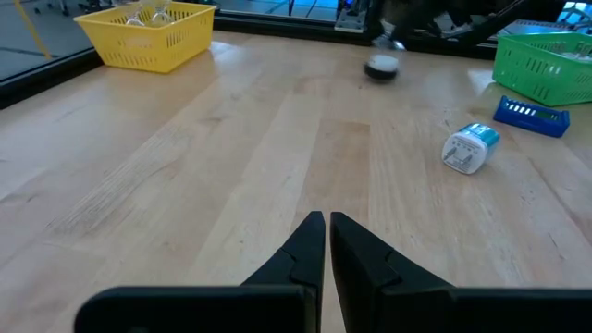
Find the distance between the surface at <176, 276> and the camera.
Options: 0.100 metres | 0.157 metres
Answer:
0.157 metres
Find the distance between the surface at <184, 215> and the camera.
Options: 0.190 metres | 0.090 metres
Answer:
0.190 metres
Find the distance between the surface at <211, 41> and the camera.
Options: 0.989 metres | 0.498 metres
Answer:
0.498 metres
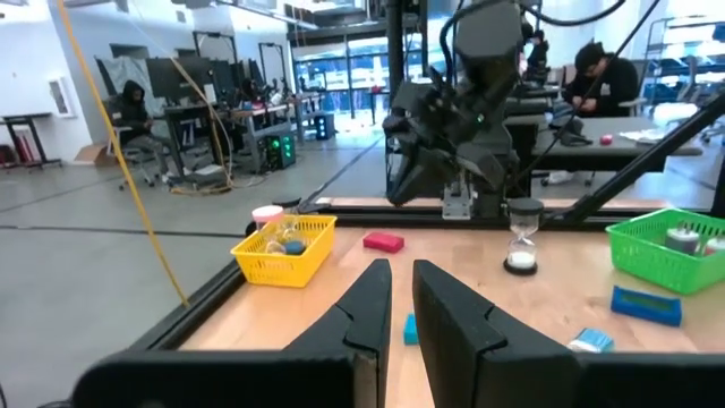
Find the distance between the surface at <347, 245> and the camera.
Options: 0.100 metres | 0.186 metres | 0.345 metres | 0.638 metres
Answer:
0.638 metres
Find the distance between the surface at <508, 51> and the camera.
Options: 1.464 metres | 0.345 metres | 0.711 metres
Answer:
0.345 metres
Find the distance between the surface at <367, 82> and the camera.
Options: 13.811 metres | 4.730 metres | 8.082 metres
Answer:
4.730 metres
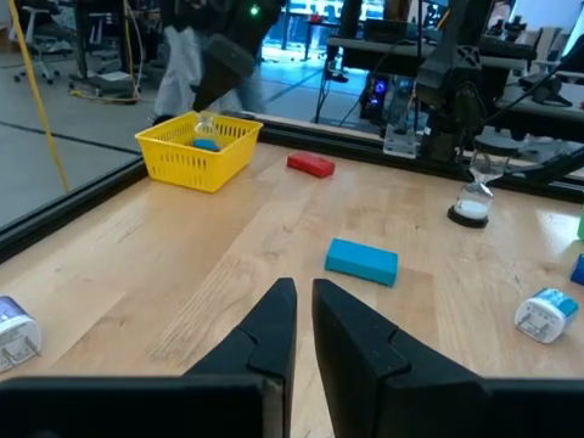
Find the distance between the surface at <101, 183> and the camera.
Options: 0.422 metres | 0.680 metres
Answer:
0.422 metres
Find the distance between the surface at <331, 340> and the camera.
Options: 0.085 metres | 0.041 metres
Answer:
0.085 metres
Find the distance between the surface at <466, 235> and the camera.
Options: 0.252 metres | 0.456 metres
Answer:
0.456 metres
